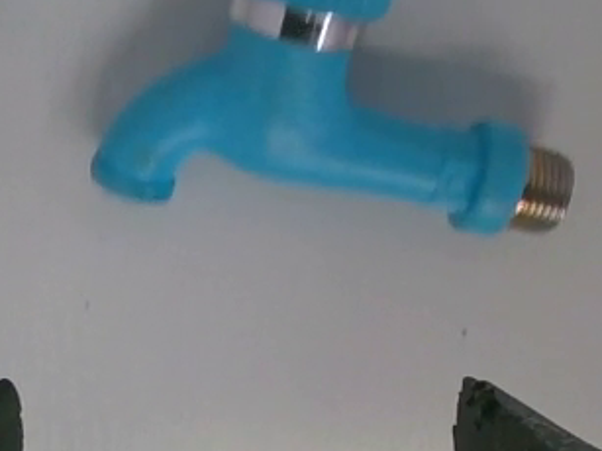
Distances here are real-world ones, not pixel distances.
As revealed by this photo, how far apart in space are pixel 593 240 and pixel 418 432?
7.0 cm

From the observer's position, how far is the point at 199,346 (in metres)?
0.222

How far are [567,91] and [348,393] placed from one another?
96mm

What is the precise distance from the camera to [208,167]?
0.211m

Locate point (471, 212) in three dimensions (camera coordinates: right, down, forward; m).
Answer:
(0.039, -0.002, 0.198)

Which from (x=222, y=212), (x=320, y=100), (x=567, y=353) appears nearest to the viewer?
(x=320, y=100)

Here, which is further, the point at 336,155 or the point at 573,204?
the point at 573,204

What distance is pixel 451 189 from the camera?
0.644ft

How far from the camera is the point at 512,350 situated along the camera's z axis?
0.233m

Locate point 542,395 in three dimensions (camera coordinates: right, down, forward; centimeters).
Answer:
(6.8, 4.8, 23.9)

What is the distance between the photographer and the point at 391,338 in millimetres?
228

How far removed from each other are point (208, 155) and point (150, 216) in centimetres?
2.1

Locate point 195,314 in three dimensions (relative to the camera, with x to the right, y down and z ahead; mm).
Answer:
(-28, 24, 220)

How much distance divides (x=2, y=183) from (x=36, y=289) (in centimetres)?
2.8

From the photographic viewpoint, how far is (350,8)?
173mm

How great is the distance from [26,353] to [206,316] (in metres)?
0.049

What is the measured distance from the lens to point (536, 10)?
0.210 metres

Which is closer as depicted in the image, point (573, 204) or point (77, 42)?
point (77, 42)

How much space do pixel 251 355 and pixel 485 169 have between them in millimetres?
78

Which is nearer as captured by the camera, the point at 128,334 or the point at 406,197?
the point at 406,197

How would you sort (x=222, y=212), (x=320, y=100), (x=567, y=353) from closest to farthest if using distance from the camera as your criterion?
(x=320, y=100)
(x=222, y=212)
(x=567, y=353)

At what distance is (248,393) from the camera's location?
0.228 meters

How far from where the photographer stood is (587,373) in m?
0.238
